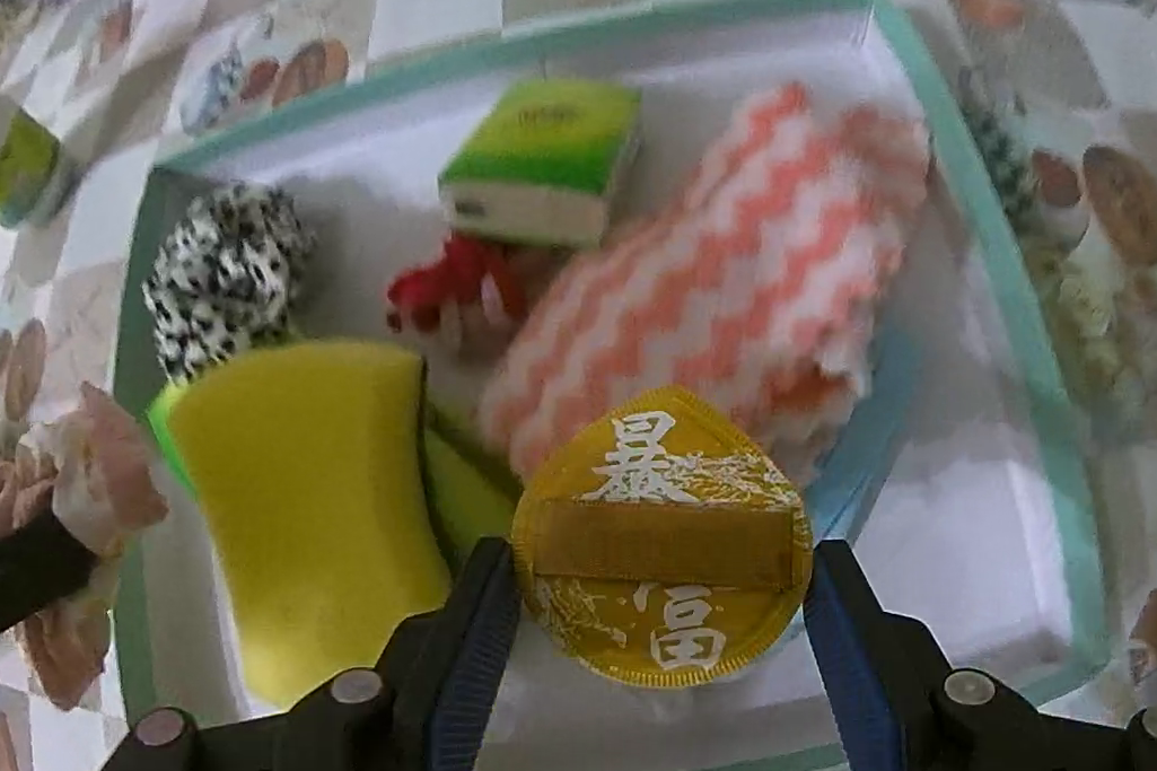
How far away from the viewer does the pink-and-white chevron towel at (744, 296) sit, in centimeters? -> The pink-and-white chevron towel at (744, 296) sits about 15.6 centimeters away.
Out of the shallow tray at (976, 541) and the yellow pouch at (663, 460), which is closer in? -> The yellow pouch is the nearer one.
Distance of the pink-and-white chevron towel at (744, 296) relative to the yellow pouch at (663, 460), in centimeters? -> It comes to 5.7 centimeters.
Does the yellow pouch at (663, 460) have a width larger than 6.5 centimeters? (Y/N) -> N
